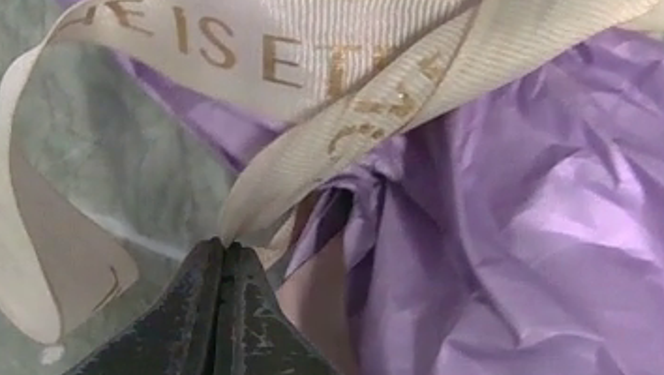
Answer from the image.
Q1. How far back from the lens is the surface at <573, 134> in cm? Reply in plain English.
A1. The distance between the camera and the surface at <573, 134> comes out to 14.2 centimetres.

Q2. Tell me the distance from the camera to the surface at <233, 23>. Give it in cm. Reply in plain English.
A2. The depth at the surface at <233, 23> is 13.1 centimetres.

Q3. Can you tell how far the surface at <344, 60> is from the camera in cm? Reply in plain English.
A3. Along the camera's viewing axis, the surface at <344, 60> is 13.3 centimetres out.

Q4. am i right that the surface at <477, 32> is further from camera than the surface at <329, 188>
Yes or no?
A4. no

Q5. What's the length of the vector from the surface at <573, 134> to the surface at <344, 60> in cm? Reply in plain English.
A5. distance from the surface at <573, 134> to the surface at <344, 60> is roughly 4.2 centimetres

